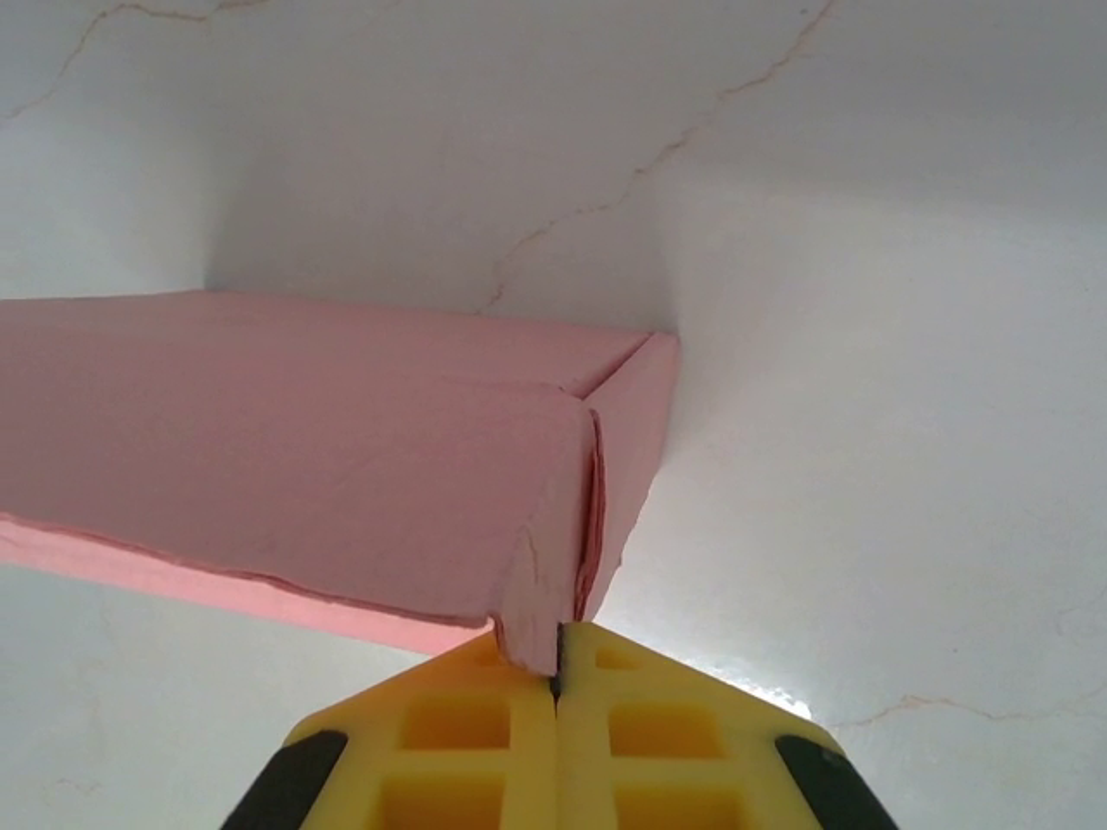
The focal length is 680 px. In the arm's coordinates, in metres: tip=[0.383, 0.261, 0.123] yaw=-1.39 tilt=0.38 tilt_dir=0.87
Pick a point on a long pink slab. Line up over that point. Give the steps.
Long pink slab: at (393, 476)
Where the gripper would land: (648, 473)
Offset right in the image ≈ -0.021 m
Offset up in the image ≈ 0.026 m
Image right, in the arm's axes = (cos(yaw), sin(yaw)) = (cos(-1.39), sin(-1.39)) = (0.180, -0.984)
Image up, in the arm's axes = (-sin(yaw), cos(yaw)) = (0.984, 0.180)
Move = offset right × image right + offset up × image up = -0.021 × (0.180, -0.984) + 0.026 × (0.984, 0.180) = (0.022, 0.025) m
New position = tip + move = (0.383, 0.261) + (0.022, 0.025) = (0.405, 0.286) m
Length of the move = √(0.022² + 0.025²) = 0.033 m
Lined up before the move (within 0.02 m)? 0.033 ≥ 0.02, so no
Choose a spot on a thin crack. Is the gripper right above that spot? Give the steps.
Thin crack: at (723, 95)
Where the gripper would land: (648, 473)
Offset right in the image ≈ 0.016 m
Offset up in the image ≈ 0.100 m
Image right, in the arm's axes = (cos(yaw), sin(yaw)) = (cos(-1.39), sin(-1.39)) = (0.180, -0.984)
Image up, in the arm's axes = (-sin(yaw), cos(yaw)) = (0.984, 0.180)
Move = offset right × image right + offset up × image up = 0.016 × (0.180, -0.984) + 0.100 × (0.984, 0.180) = (0.101, 0.002) m
New position = tip + move = (0.383, 0.261) + (0.101, 0.002) = (0.484, 0.263) m
Length of the move = √(0.101² + 0.002²) = 0.101 m
Lined up (within 0.02 m)? 0.101 ≥ 0.02, so no
